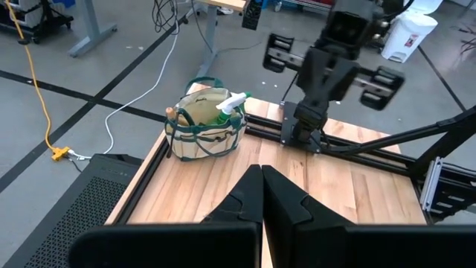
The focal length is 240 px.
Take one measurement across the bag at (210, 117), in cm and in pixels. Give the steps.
True size: about 22.0 cm
Endpoints: (185, 160), (228, 90)
Size in pixels = sqrt((228 - 185)^2 + (160 - 90)^2) = 82 px
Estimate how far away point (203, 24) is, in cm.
319.1
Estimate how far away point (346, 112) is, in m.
2.377
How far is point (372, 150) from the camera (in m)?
0.699
